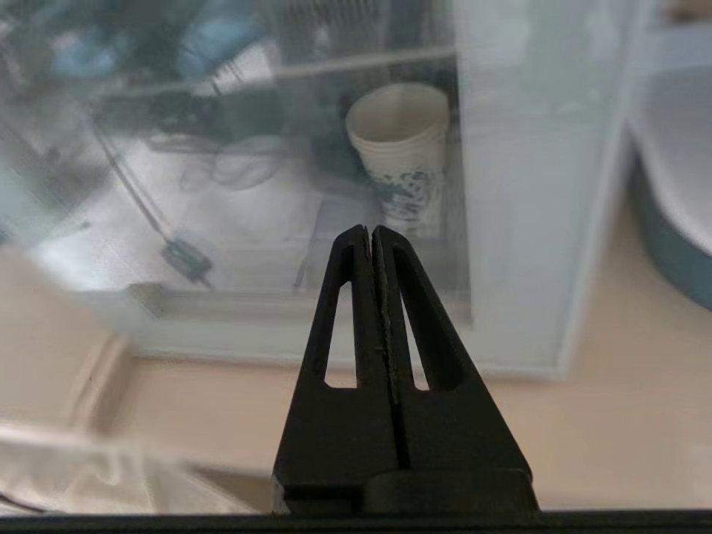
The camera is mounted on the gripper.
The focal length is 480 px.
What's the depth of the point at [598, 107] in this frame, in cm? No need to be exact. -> The depth of the point at [598, 107] is 19 centimeters.
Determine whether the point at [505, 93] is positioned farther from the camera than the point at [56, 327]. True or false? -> false
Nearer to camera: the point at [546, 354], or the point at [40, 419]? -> From the camera's viewpoint, the closer of the point at [546, 354] and the point at [40, 419] is the point at [546, 354].
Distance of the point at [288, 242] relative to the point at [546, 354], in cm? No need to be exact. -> The 3D distance between the point at [546, 354] and the point at [288, 242] comes to 24 centimeters.
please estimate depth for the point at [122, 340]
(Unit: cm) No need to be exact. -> The distance from the camera to the point at [122, 340] comes out to 46 centimeters.
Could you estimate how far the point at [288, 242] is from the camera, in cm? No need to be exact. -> The distance between the lens and the point at [288, 242] is 44 centimeters.
